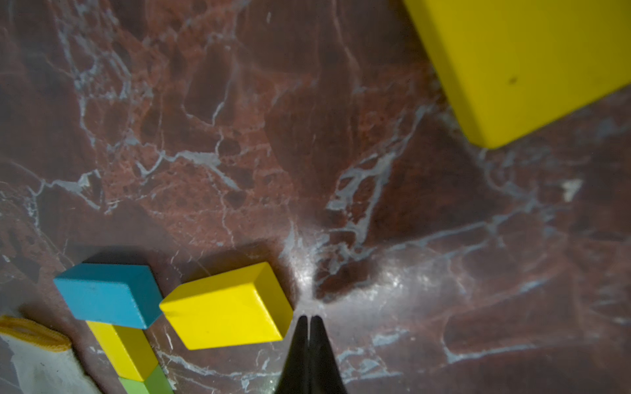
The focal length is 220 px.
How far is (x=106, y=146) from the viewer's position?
10.4cm

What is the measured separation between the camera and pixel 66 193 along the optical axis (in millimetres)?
123

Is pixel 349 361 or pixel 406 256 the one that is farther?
pixel 349 361

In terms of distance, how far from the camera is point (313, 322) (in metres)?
0.087

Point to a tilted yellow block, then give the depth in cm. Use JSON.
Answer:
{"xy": [226, 307], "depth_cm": 9.8}

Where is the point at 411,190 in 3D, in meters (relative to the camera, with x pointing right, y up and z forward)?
(0.036, 0.002, 0.077)

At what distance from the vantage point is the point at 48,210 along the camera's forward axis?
132 millimetres

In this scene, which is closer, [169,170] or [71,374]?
[169,170]

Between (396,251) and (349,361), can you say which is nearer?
(396,251)

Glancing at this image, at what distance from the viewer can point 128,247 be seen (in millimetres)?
125

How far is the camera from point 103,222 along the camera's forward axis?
0.123m

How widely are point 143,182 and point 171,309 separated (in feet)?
0.195

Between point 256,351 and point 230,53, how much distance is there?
5.47 inches

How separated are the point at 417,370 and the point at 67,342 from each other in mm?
260

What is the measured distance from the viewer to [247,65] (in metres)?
0.076

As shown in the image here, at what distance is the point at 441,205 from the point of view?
0.249ft

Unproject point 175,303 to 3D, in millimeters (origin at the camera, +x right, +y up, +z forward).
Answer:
(-64, -47, 106)

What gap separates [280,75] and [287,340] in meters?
0.118
